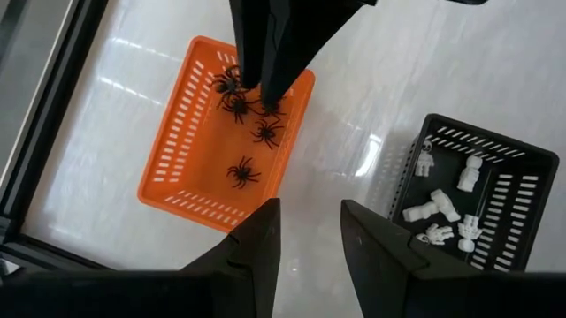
How far does pixel <527, 131> sit from pixel <147, 223>? Measure in cm.

40.2 centimetres

How far does pixel <319, 187> sit from pixel <21, 64>? Measure in cm.

36.1 centimetres

How far does pixel <380, 251> sit from pixel <99, 166>? Measure in cm.

32.5 centimetres

How far is pixel <380, 251> from me, looking through this camera? Measure in cm.

7.1 centimetres

Could you estimate how far pixel <99, 166> is from the camera? Measure in cm.

30.6 centimetres

depth of pixel <21, 64>
Measure in cm.

32.0 centimetres

From this vantage point, how far off is pixel <527, 131>? Measure in cm.

28.5 centimetres

From where this photo was taken, how far away is pixel <147, 223>? Measure in cm.

30.1 centimetres

